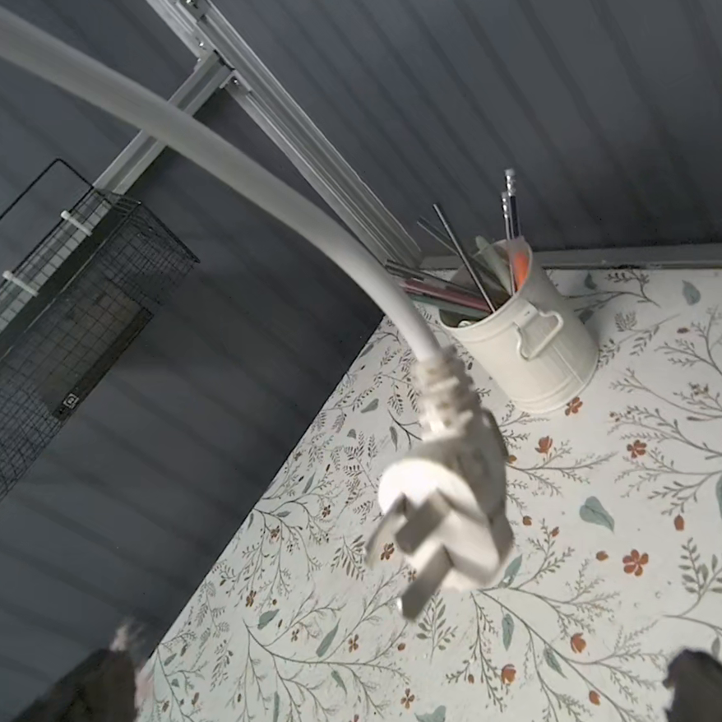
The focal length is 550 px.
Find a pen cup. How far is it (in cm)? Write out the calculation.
Pixel: (531, 344)
Endpoints: (486, 370), (569, 308)
Span in pixels = √((569 - 486)² + (370 - 308)²) = 104 px
Actual span ≈ 8.1 cm
Distance = focal length · actual span / span in pixels = 550 · 8.1 / 104 = 42.8 cm
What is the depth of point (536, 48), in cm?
44.8
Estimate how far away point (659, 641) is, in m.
0.321
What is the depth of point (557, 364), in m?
0.452
